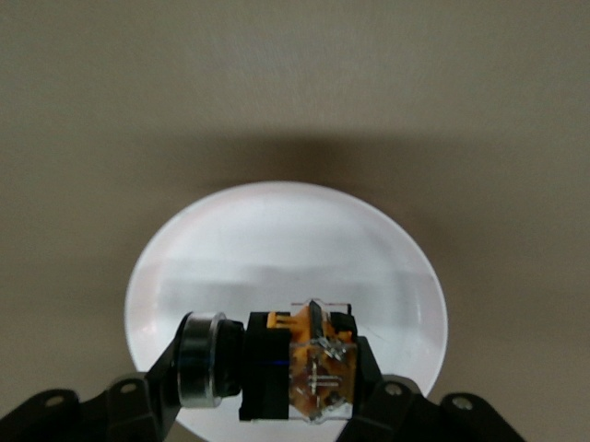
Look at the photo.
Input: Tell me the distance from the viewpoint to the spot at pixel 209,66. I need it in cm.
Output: 18.7cm
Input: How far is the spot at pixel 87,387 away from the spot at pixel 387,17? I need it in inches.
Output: 11.8in
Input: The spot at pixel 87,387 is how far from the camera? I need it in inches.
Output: 9.8in
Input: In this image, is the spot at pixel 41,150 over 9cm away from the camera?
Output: yes
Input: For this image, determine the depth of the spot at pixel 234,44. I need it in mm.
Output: 183mm
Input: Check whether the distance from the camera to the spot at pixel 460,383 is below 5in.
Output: no
